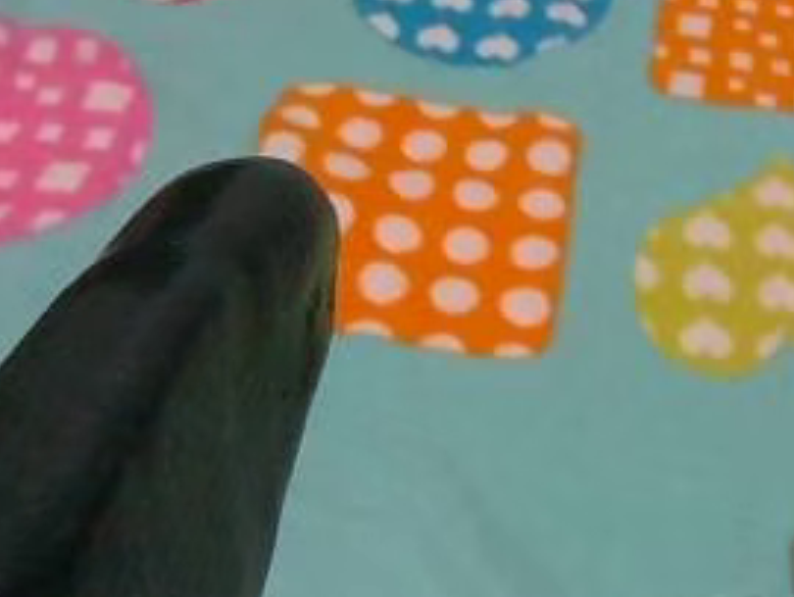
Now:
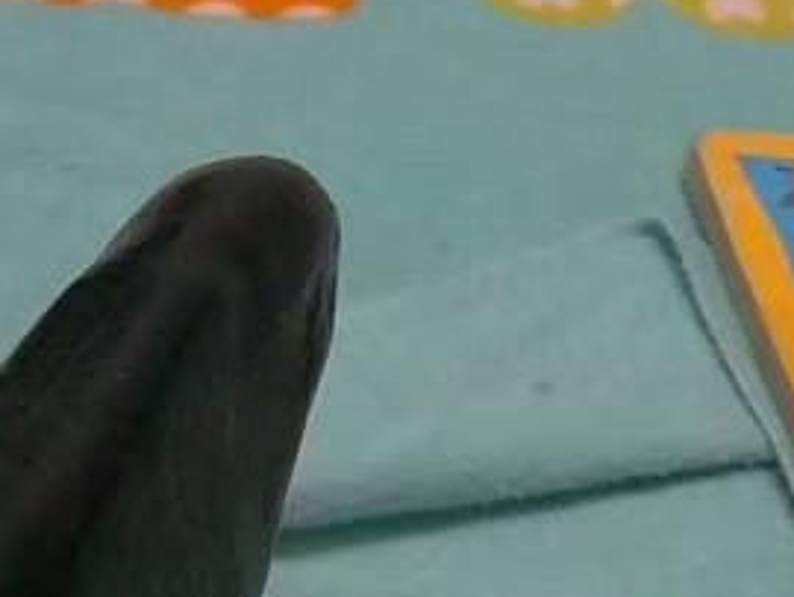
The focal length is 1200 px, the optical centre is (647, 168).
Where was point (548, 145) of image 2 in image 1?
[687, 506]
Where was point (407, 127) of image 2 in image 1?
[579, 479]
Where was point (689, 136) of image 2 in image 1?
out of view
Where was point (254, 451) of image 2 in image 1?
on the gripper
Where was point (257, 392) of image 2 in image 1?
on the gripper
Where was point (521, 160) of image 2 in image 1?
[665, 520]
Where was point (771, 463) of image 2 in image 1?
out of view
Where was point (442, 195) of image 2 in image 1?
[599, 553]
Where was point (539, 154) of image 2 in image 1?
[679, 514]
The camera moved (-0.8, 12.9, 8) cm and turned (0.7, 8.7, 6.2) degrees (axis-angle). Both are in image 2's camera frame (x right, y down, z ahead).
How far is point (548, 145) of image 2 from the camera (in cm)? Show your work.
In image 1: (687, 506)
Lens distortion: small
Corrected for the turn = (687, 506) rotated by (-0.7, -8.7, -6.2) degrees = (542, 527)
Parallax in y = 527 - 145 = 382 px
Pixels from centre = 527 - 168 = 359 px
Depth = (focal length * move down - pixels from centre * move ahead) / parallax = (1200 * 12.9 - 359 * 8) / 382 = (15480 - 2872) / 382 = 12608 / 382 = 33.0 cm
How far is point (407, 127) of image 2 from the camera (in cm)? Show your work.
In image 1: (579, 479)
Lens distortion: small
Corrected for the turn = (579, 479) rotated by (-0.7, -8.7, -6.2) degrees = (429, 516)
Parallax in y = 516 - 127 = 389 px
Pixels from centre = 516 - 168 = 348 px
Depth = (focal length * move down - pixels from centre * move ahead) / parallax = (1200 * 12.9 - 348 * 8) / 389 = (15480 - 2784) / 389 = 12696 / 389 = 32.6 cm
